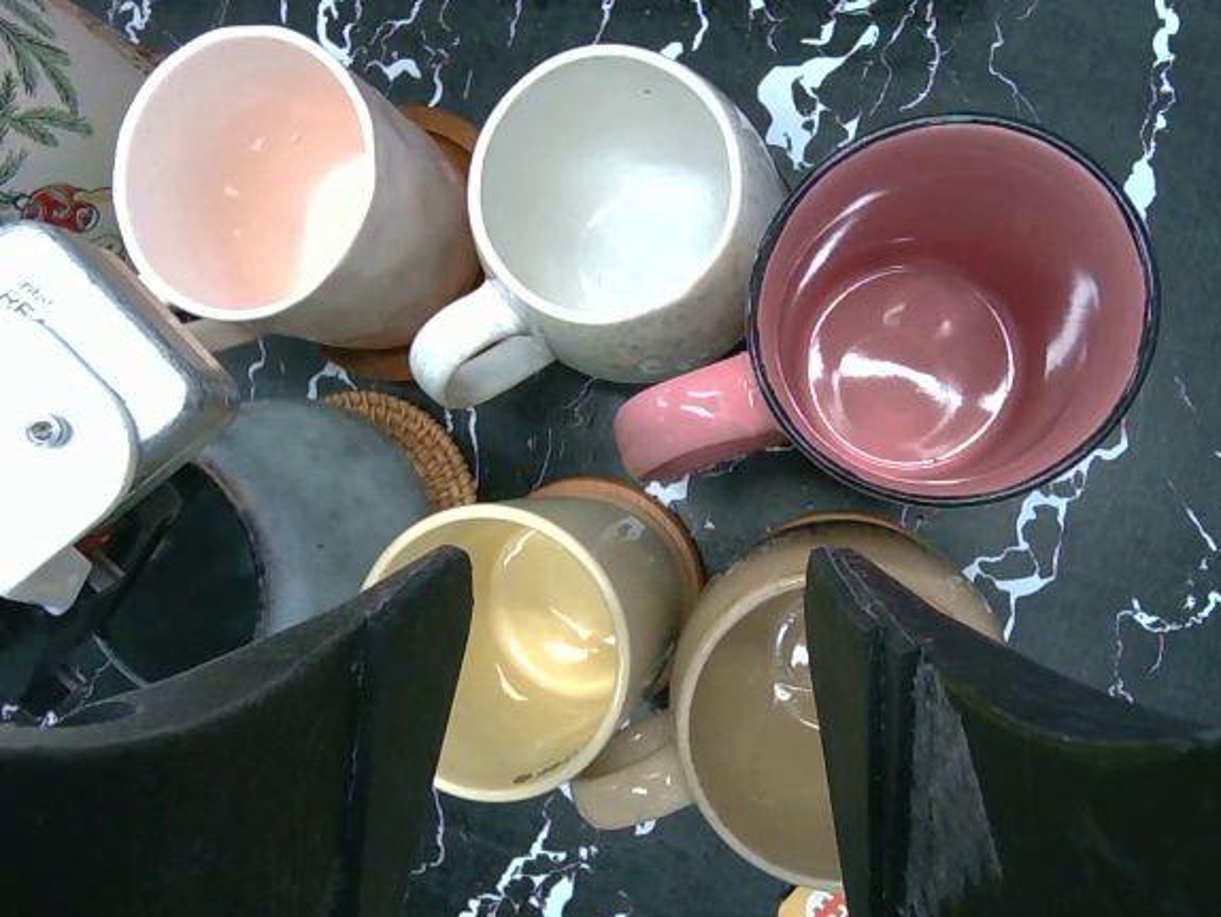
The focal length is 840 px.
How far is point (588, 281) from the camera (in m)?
0.307
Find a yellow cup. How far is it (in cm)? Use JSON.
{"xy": [524, 652], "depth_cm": 31.6}
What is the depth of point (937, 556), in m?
0.245
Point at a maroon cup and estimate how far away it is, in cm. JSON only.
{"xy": [958, 303], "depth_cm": 28.7}
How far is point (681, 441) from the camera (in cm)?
20.1
